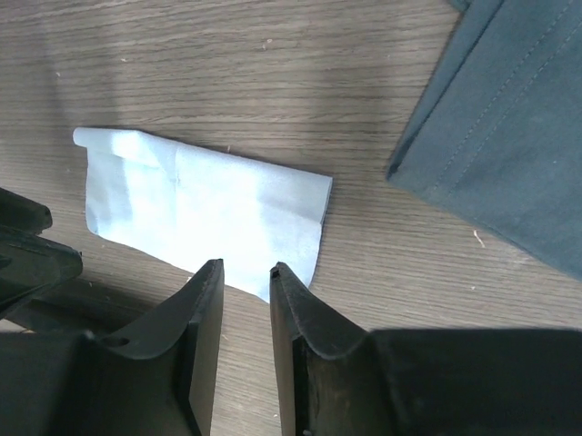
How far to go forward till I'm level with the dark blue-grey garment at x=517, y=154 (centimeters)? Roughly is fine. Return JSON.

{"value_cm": 2}

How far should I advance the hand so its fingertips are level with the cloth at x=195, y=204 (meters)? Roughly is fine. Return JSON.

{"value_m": 0.05}

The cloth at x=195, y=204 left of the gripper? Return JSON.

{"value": true}

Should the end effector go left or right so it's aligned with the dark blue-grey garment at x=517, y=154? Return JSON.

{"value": "right"}

